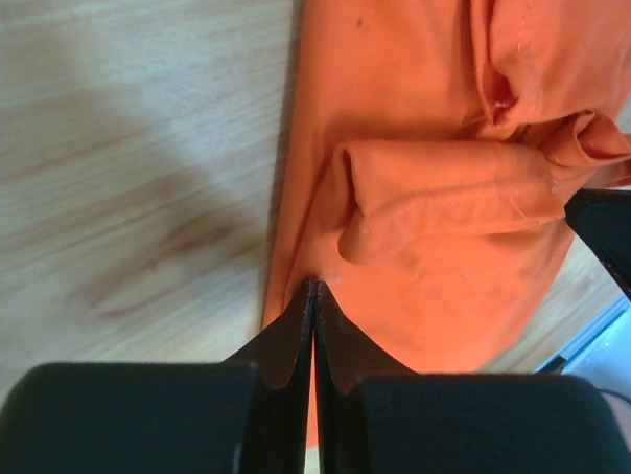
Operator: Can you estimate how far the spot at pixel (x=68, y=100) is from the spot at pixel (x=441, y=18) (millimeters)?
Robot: Around 108 mm.
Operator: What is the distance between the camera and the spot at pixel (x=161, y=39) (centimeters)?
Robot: Around 9 cm.
